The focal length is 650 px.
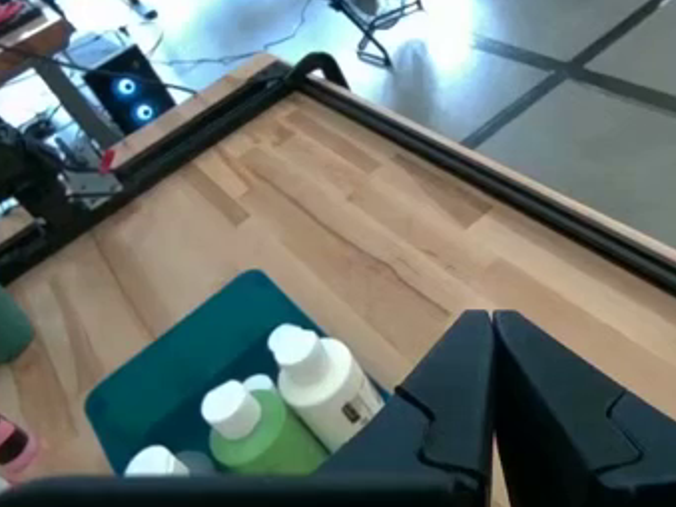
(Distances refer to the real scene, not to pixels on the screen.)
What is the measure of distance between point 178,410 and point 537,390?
0.57m

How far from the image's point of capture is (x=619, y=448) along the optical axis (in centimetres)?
6.0

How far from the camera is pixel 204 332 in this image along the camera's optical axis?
616 mm

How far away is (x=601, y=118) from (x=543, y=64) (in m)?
0.43

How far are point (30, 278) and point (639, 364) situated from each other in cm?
75.3

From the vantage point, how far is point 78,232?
927 millimetres

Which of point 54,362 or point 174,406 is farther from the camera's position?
point 54,362

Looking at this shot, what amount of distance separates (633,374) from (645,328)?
42 millimetres

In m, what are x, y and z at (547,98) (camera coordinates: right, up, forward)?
(0.720, 0.532, 2.140)

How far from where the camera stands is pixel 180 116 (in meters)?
1.04

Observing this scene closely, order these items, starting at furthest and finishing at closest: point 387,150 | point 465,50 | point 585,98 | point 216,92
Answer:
1. point 465,50
2. point 585,98
3. point 216,92
4. point 387,150

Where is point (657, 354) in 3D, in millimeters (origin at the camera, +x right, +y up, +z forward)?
(242, -77, 465)

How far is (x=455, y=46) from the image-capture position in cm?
261.2

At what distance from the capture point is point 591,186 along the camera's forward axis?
5.826 ft

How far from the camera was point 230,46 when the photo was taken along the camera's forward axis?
3.42m

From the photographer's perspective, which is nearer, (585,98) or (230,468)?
(230,468)

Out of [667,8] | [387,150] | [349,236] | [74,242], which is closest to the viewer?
[349,236]

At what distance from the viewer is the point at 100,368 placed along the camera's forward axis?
0.72 m

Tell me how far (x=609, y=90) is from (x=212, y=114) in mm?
1530

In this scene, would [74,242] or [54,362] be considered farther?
[74,242]

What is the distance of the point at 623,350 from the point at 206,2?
13.159ft

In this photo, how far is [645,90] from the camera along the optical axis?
6.441 feet

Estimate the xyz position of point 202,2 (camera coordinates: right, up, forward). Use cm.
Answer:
(-80.7, 152.5, 407.3)
